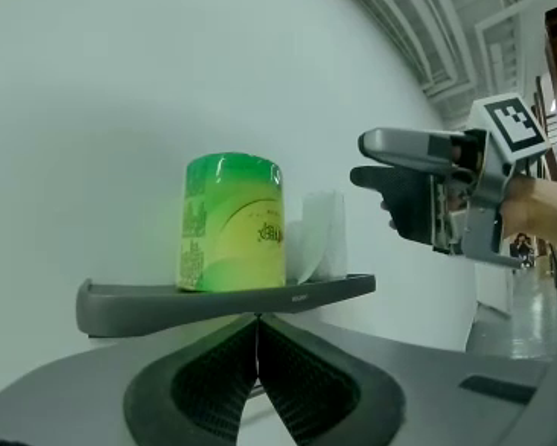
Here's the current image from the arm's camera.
[request] In terms of distance to the camera, which is greater: pixel (x=238, y=75) or pixel (x=61, y=165)?
[reply] pixel (x=238, y=75)
[request] Which would the camera see as farther away: pixel (x=122, y=347) or pixel (x=344, y=172)?
[reply] pixel (x=344, y=172)
[request] Between pixel (x=186, y=121) and pixel (x=130, y=286), which is further from where the shot was taken?
[reply] pixel (x=186, y=121)
[request] Where along the depth axis is pixel (x=407, y=195), counting from the camera? Use cm.
[reply] 25.1 cm
